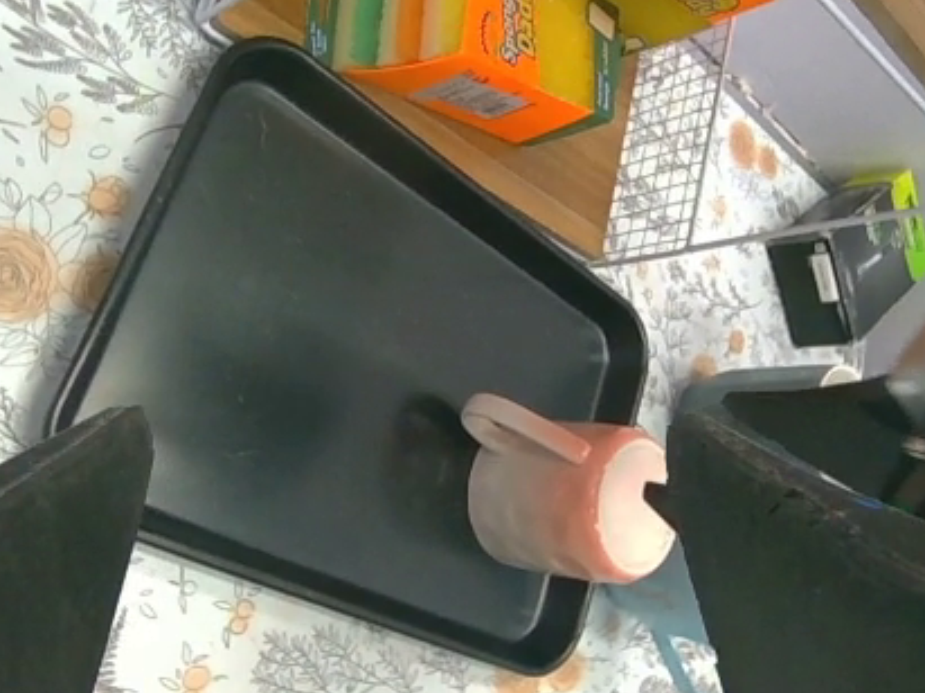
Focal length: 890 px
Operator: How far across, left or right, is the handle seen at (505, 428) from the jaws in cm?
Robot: Should be 5.0 cm right.
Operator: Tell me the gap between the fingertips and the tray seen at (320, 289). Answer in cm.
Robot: My estimate: 31.2 cm.
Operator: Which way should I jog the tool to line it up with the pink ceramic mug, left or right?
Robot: Looks like right.
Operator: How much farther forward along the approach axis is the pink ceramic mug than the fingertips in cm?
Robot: 14.9 cm forward.
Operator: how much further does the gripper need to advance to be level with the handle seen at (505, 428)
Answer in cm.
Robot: Around 18.3 cm forward.
